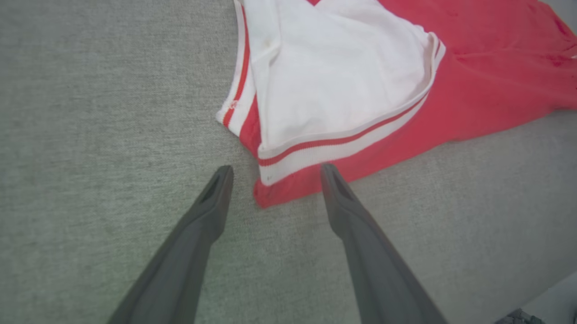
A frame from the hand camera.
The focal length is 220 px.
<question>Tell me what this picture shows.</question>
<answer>A red and white piece of fabric with striped trim lies on a grey woven surface, with two dark gripper fingers in front of it.</answer>
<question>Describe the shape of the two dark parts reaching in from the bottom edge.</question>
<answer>long and tapered</answer>
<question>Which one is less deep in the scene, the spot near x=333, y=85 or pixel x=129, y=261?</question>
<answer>pixel x=129, y=261</answer>
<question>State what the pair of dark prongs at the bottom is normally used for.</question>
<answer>They are used for grasping and holding objects.</answer>
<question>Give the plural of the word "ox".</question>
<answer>oxen</answer>
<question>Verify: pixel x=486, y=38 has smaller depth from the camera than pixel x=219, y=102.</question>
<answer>no</answer>
